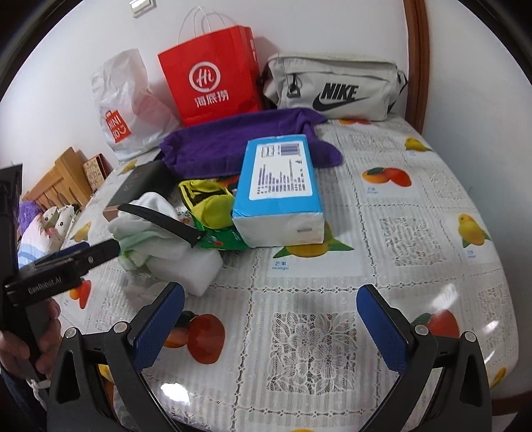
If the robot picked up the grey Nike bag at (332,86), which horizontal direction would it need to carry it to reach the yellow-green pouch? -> left
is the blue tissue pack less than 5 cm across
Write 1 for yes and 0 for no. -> 0
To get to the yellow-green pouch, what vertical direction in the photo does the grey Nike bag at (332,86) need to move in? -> down
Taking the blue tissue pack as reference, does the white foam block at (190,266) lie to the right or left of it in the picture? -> left
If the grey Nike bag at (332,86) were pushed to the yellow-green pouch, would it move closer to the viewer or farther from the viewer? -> closer
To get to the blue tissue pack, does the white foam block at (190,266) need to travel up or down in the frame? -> up
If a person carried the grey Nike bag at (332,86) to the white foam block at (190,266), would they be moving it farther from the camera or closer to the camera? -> closer
